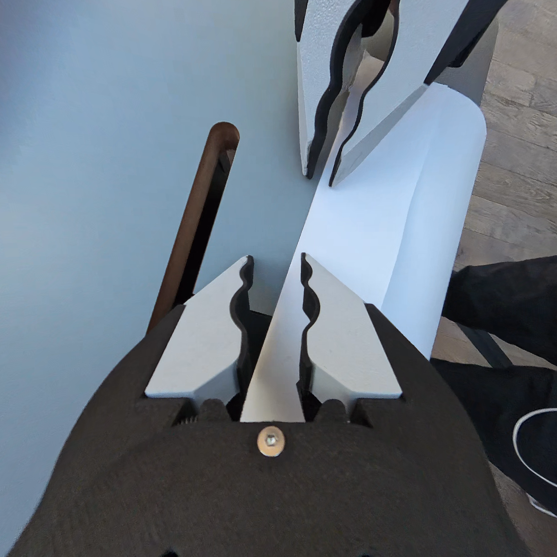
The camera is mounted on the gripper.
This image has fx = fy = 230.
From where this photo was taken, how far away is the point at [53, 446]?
14.4 cm.
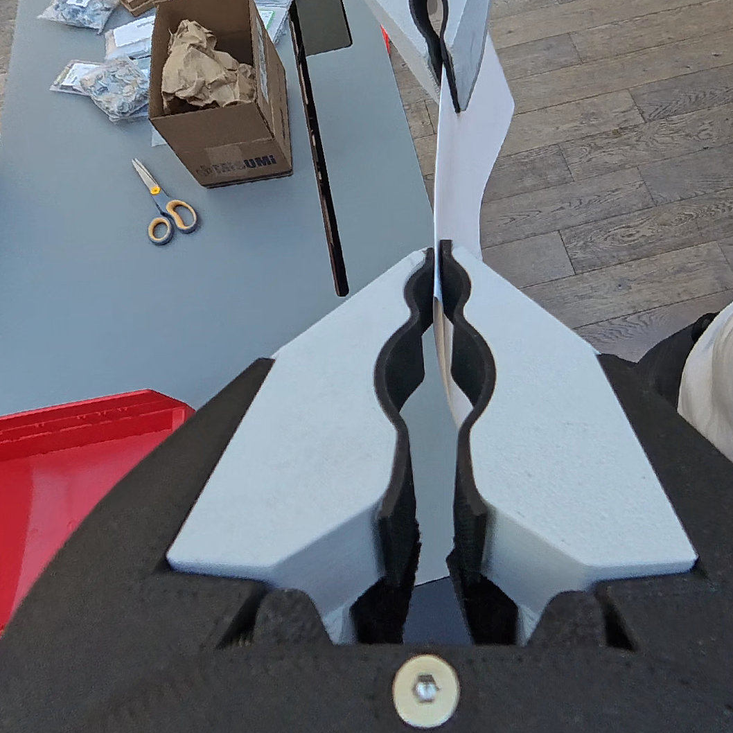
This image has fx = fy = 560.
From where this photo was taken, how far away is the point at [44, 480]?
74.8 cm.
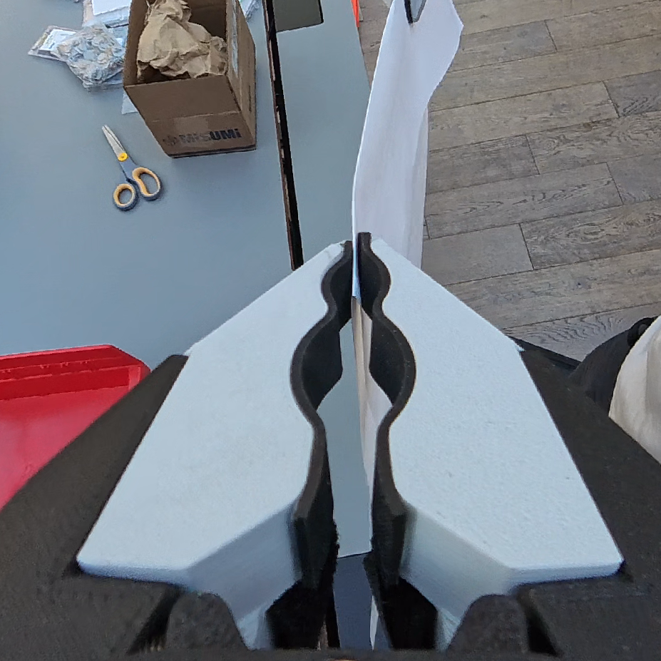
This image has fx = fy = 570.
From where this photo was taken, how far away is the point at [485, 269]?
168.1 cm.
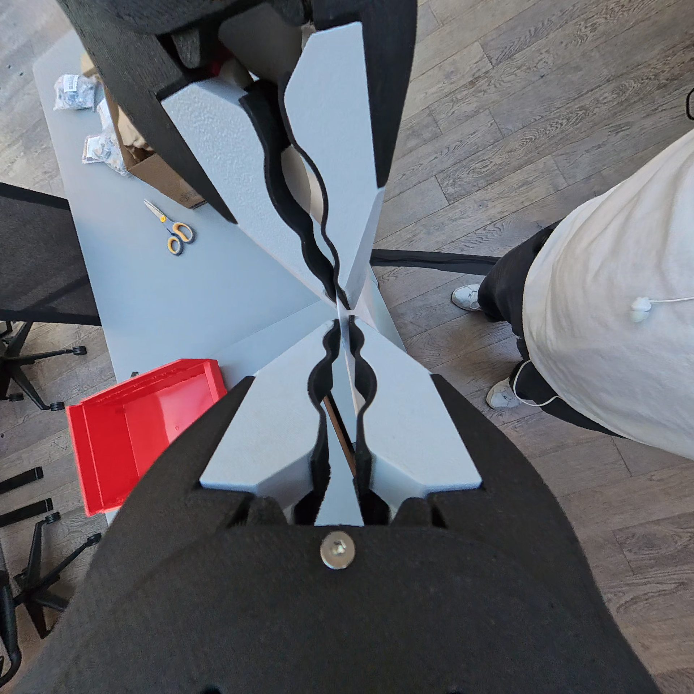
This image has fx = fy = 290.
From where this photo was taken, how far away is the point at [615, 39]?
121.8 cm.
